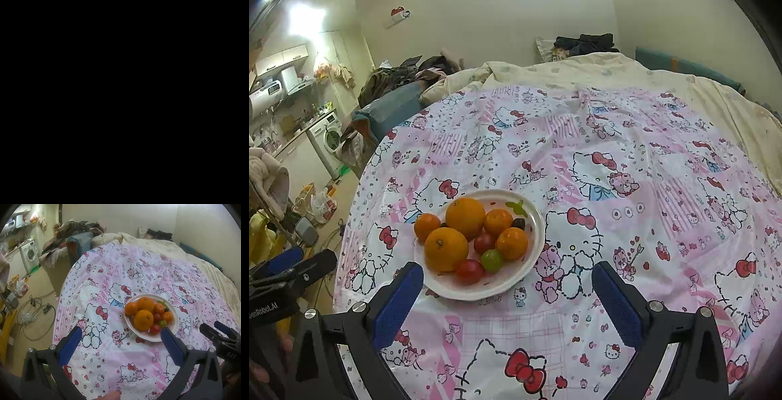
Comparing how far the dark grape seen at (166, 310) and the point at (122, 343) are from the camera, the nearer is the point at (122, 343).
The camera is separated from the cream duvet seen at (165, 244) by 103.8 centimetres.
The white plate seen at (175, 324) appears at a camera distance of 26.8 centimetres.
